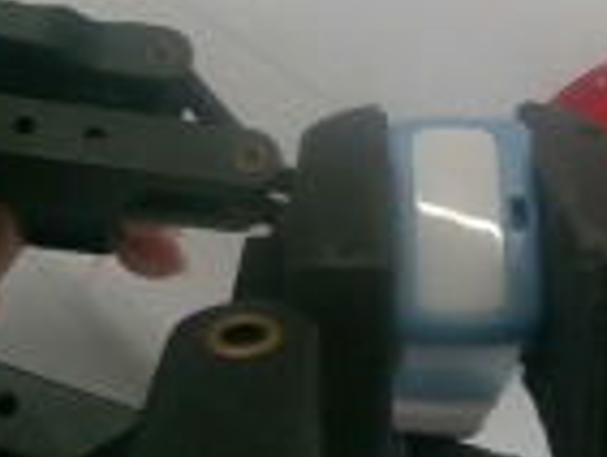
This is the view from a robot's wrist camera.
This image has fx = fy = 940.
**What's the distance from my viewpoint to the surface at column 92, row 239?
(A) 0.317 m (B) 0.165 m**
(B)

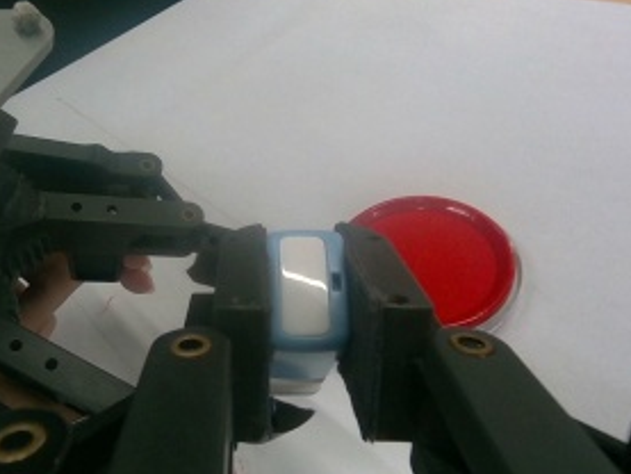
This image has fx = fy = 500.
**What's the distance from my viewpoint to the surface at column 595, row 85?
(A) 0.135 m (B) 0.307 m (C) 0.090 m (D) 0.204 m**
(B)

